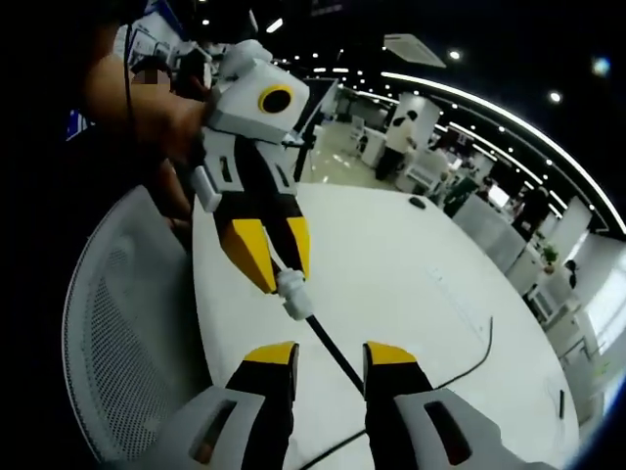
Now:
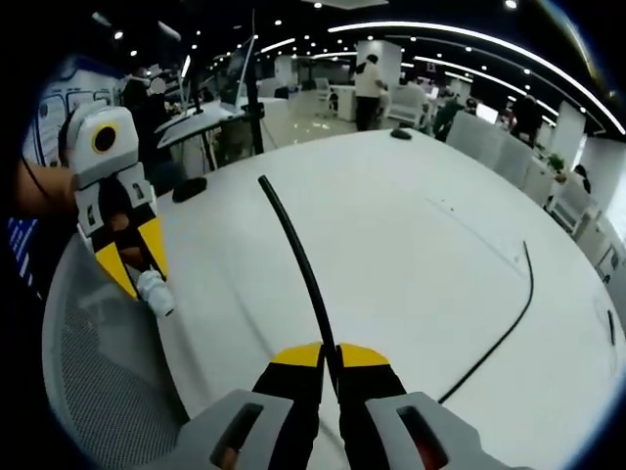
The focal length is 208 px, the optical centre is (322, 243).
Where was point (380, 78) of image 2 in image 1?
[412, 136]
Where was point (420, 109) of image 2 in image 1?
[438, 176]
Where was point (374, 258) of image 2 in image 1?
[378, 299]
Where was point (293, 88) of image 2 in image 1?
[329, 116]
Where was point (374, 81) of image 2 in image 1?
[405, 137]
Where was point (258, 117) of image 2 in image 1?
[308, 147]
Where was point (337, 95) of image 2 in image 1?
[368, 139]
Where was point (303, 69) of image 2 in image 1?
[344, 100]
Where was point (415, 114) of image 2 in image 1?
[432, 180]
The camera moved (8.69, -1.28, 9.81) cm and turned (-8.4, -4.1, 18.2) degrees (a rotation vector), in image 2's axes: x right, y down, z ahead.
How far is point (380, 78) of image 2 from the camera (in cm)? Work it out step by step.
In image 1: (412, 136)
Lens distortion: too large to triangulate
Estimated depth ≈ 236.1 cm
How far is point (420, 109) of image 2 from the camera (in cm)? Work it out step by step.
In image 1: (438, 176)
Lens distortion: too large to triangulate
Estimated depth ≈ 211.6 cm
